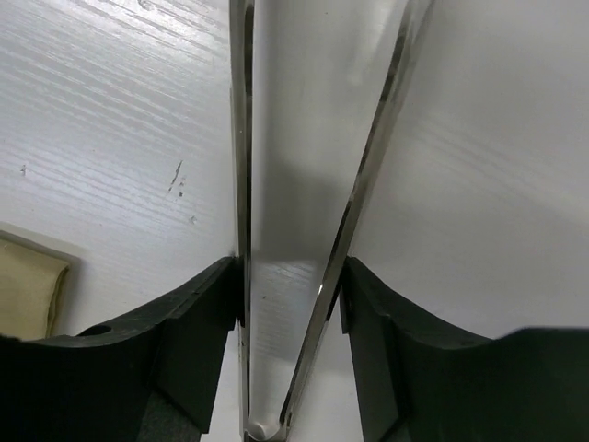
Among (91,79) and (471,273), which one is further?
(471,273)

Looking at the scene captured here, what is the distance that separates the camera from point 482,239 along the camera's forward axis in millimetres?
147

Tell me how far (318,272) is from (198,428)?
0.074 meters

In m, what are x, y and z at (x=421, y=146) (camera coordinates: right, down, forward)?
(0.043, -0.026, 0.131)

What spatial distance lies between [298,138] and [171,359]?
3.25 inches

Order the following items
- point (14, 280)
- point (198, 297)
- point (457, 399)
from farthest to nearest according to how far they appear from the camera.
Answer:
point (14, 280)
point (198, 297)
point (457, 399)

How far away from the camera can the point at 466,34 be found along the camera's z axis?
0.381 ft

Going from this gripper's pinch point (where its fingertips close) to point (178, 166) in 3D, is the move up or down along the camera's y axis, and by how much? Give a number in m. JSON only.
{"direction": "up", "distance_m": 0.038}

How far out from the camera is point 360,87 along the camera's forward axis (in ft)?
0.401

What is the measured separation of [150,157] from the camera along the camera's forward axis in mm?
130

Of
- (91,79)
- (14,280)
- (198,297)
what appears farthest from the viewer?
(14,280)

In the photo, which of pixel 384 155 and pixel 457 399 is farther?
pixel 384 155

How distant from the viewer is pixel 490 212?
0.468 feet

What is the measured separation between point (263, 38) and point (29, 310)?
13.9 cm

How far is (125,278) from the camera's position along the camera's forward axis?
5.94 inches

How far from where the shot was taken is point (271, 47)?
0.382ft

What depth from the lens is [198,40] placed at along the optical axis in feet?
0.377

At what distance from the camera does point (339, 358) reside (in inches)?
6.79

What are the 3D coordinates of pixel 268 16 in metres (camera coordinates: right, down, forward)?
(-0.011, -0.064, 0.113)

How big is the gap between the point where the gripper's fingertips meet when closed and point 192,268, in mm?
40

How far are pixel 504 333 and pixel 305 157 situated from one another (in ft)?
0.416

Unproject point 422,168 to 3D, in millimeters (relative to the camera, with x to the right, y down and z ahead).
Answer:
(45, -19, 134)

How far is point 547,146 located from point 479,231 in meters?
0.039

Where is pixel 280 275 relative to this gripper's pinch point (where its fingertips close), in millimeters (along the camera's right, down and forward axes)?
(-4, 5, 3)

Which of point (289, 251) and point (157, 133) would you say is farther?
point (289, 251)

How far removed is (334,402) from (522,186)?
0.135m

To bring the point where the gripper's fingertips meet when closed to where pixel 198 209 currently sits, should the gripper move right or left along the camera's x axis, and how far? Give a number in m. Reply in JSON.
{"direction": "left", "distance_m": 0.034}
